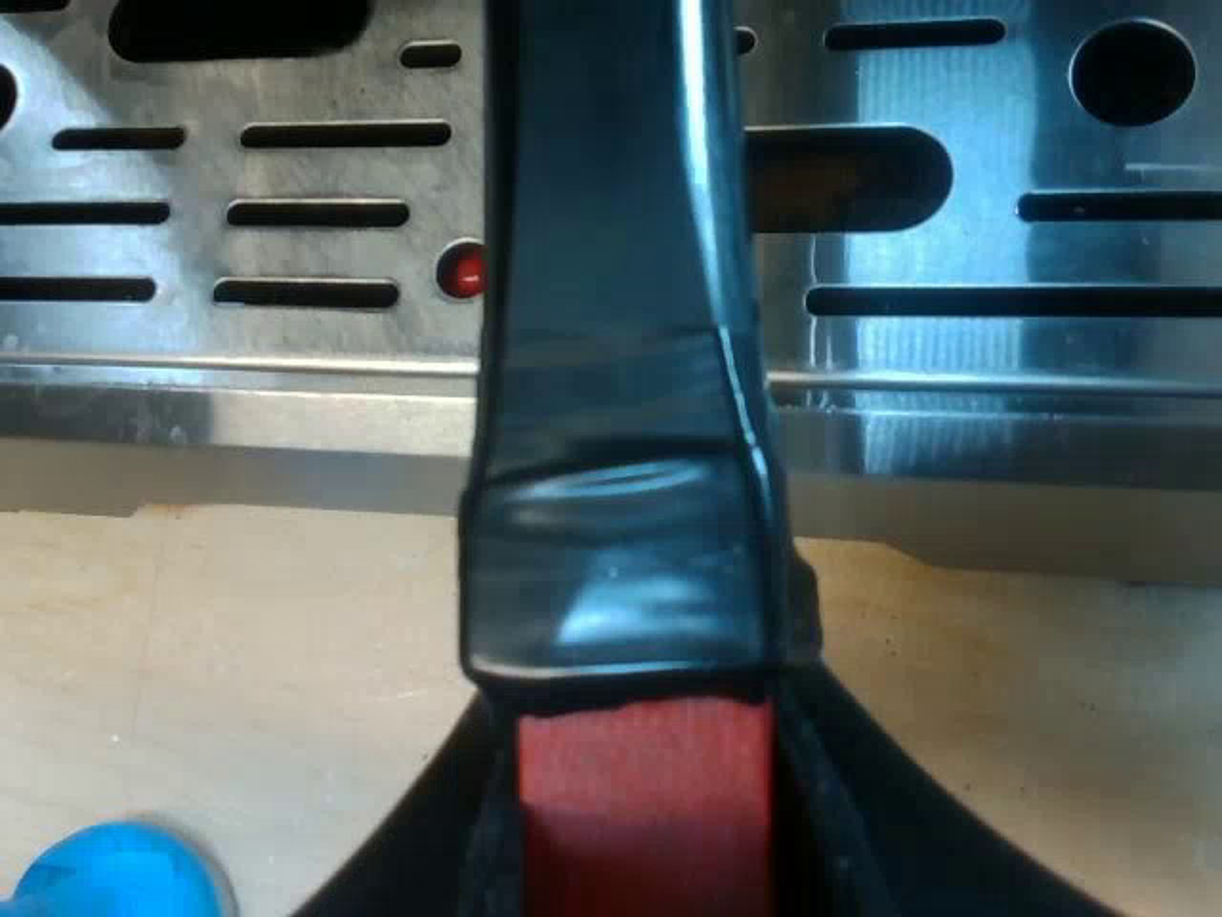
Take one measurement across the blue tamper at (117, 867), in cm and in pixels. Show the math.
Physical size ≈ 4.0 cm
Edge pixels: (27, 867), (224, 867)
Size in pixels = 224 - 27 = 197 px
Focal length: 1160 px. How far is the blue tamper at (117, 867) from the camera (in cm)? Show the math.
Distance = focal length · physical size / size in pixels = 1160 · 4.0 / 197 = 23.6 cm
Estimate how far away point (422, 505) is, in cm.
22.8
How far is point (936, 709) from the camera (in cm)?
22.7
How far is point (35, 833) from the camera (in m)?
0.263
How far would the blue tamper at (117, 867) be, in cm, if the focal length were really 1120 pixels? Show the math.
Distance = focal length · physical size / size in pixels = 1120 · 4.0 / 197 = 22.7 cm
